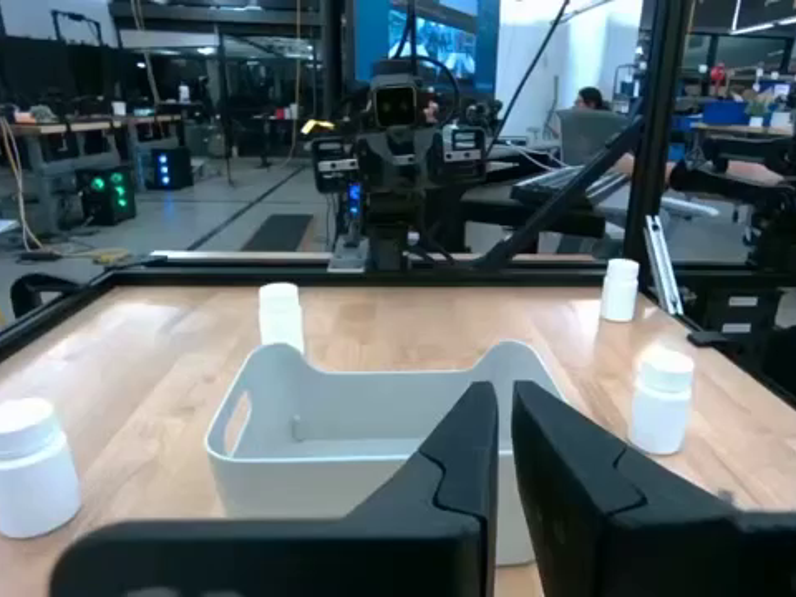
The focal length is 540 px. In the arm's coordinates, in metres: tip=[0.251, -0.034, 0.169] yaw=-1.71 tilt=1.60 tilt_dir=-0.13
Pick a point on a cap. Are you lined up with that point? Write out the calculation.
Cap: pixel (17, 425)
Spot straight below the gripper: below the picture
Error right in the picture ≈ -0.246 m
Error up in the picture ≈ 0.155 m
Picture right, in the arm's axes = (cos(yaw), sin(yaw)) = (cos(-1.71), sin(-1.71)) = (-0.139, -0.990)
Picture up, in the arm's axes = (-sin(yaw), cos(yaw)) = (0.990, -0.139)
Move = error right × picture right + error up × picture up = -0.246 × (-0.139, -0.990) + 0.155 × (0.990, -0.139) = (0.188, 0.222) m
Goal = tip + move = (0.251, -0.034) + (0.188, 0.222) = (0.439, 0.188) m
Length of the move = √(0.188² + 0.222²) = 0.291 m
Lined up (within 0.02 m)? 0.291 ≥ 0.02, so no
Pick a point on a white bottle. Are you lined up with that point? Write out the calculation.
White bottle: pixel (27, 463)
Spot straight below the gripper: below the picture
Error right in the picture ≈ -0.242 m
Error up in the picture ≈ 0.152 m
Picture right, in the arm's axes = (cos(yaw), sin(yaw)) = (cos(-1.71), sin(-1.71)) = (-0.139, -0.990)
Picture up, in the arm's axes = (-sin(yaw), cos(yaw)) = (0.990, -0.139)
Move = error right × picture right + error up × picture up = -0.242 × (-0.139, -0.990) + 0.152 × (0.990, -0.139) = (0.184, 0.218) m
Goal = tip + move = (0.251, -0.034) + (0.184, 0.218) = (0.435, 0.184) m
Length of the move = √(0.184² + 0.218²) = 0.285 m
Lined up (within 0.02 m)? 0.285 ≥ 0.02, so no
